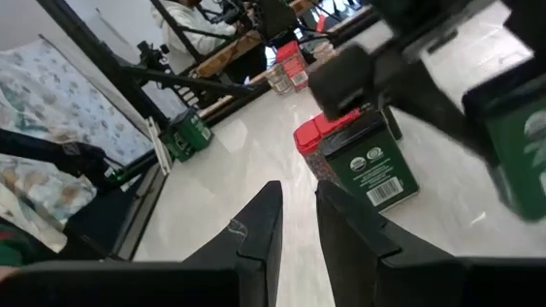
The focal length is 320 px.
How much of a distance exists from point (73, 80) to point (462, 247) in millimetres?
3216

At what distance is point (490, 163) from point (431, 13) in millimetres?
90

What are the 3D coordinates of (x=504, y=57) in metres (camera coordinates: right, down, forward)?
(0.262, -0.108, 0.349)

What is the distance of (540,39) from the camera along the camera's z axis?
17.7 cm

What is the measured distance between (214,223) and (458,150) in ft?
1.02

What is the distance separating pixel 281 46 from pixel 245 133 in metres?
0.19

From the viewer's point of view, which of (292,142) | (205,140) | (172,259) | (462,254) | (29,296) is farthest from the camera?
(205,140)

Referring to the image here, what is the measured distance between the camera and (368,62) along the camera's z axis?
0.18 metres

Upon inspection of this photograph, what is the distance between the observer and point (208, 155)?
66.3 centimetres

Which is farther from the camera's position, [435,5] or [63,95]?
[63,95]

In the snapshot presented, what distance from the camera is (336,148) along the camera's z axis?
0.841ft

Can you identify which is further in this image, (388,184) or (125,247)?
(125,247)

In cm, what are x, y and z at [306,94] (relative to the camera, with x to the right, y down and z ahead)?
(6.4, -11.2, 59.7)

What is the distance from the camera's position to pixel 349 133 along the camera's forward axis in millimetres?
263

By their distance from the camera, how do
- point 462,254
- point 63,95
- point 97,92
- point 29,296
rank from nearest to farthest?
point 29,296
point 462,254
point 63,95
point 97,92

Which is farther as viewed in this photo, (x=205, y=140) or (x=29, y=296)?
(x=205, y=140)

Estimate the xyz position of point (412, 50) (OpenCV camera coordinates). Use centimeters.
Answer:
(7.8, -5.7, 17.4)

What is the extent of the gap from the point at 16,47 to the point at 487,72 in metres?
3.21

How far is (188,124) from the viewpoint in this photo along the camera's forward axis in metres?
0.67

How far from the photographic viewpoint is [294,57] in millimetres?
584

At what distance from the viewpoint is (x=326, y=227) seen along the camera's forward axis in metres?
0.09

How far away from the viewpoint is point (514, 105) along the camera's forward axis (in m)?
0.16

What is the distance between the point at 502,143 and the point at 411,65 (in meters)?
0.06
